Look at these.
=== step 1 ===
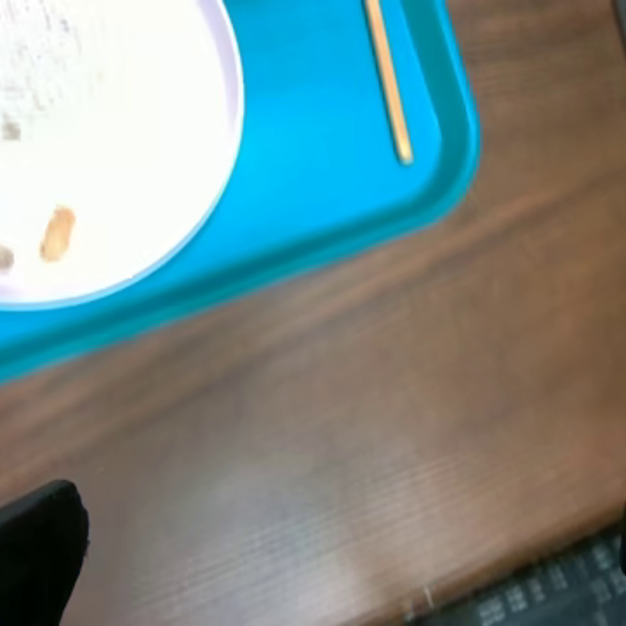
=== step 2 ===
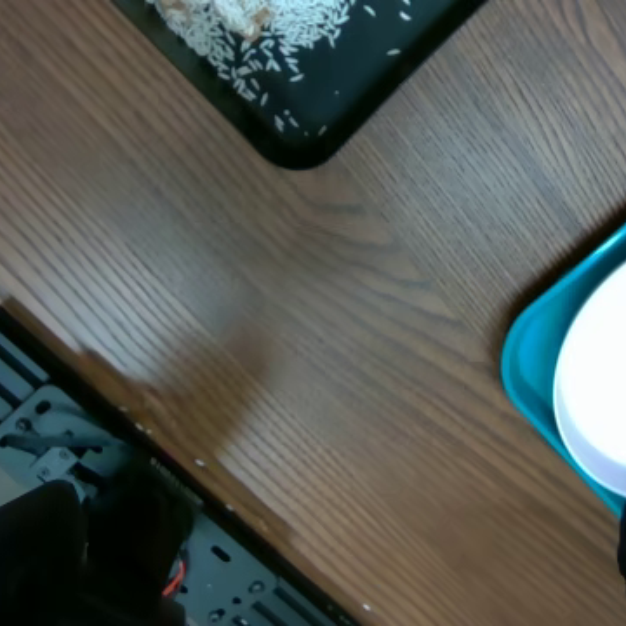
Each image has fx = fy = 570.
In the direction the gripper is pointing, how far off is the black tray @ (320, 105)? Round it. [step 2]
Approximately 25 cm.
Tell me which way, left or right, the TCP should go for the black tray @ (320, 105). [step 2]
It's left for the black tray @ (320, 105).
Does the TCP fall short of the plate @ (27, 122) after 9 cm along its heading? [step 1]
Yep.
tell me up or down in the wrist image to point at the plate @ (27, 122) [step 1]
Up from the camera's view.
